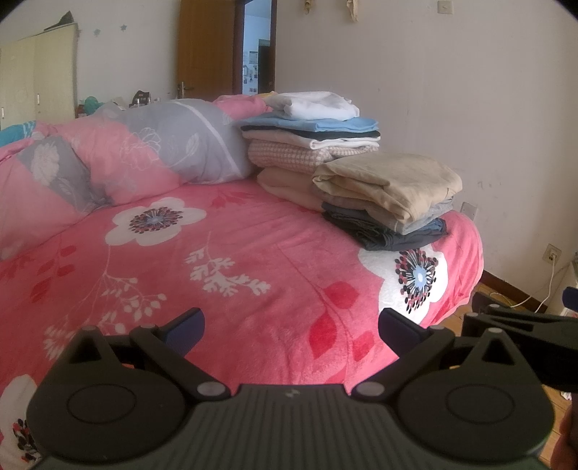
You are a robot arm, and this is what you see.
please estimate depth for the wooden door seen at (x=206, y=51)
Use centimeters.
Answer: Somewhere near 196.7 cm.
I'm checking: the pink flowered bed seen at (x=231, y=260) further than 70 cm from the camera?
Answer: Nope
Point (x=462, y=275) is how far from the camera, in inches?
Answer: The camera is 20.9 in from point (x=462, y=275).
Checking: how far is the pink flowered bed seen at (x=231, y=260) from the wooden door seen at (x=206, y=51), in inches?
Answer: They're about 100.1 in apart.
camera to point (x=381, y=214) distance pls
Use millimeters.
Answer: Depth: 422 mm.
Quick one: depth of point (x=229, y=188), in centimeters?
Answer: That's 73.5 cm.
